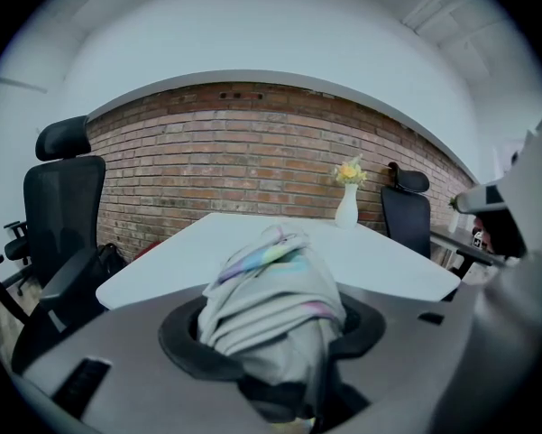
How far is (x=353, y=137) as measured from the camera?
0.631 meters

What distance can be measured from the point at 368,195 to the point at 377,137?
369mm

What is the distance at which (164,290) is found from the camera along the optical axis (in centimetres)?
17.3

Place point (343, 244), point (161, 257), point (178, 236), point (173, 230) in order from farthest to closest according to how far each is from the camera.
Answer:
1. point (173, 230)
2. point (343, 244)
3. point (178, 236)
4. point (161, 257)

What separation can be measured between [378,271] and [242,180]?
25.64 inches

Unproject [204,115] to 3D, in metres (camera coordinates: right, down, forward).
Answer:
(-0.353, -0.535, 0.574)

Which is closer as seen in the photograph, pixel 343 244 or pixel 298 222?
pixel 343 244

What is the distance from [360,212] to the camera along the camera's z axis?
0.737 meters

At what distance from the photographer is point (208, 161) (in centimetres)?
63.7

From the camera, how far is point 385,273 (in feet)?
0.830

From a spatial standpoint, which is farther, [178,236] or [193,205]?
[193,205]

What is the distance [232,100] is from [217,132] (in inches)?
7.45

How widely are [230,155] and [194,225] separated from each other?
1.252 ft

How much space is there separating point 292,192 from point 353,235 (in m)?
0.356

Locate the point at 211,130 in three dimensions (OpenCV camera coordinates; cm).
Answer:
(-30.8, -44.4, 59.8)

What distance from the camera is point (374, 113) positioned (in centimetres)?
59.1

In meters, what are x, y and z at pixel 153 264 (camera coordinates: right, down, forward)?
(-0.245, 0.101, 0.227)

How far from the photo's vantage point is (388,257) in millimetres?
323

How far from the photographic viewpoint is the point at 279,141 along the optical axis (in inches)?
24.70

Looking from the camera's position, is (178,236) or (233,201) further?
(233,201)

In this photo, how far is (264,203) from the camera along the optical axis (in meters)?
0.699

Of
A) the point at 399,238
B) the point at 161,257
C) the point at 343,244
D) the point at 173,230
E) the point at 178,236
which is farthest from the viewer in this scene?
the point at 173,230

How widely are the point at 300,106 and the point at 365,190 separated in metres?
0.604
